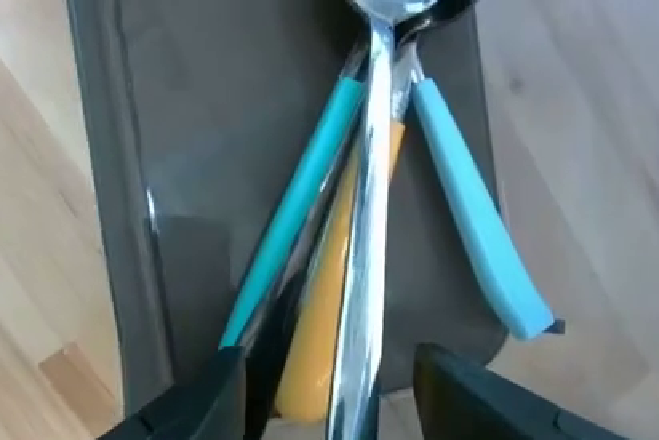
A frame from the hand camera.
- jaw alignment to the tray among teal-handled near (x=215, y=144): left 3 cm, up 4 cm
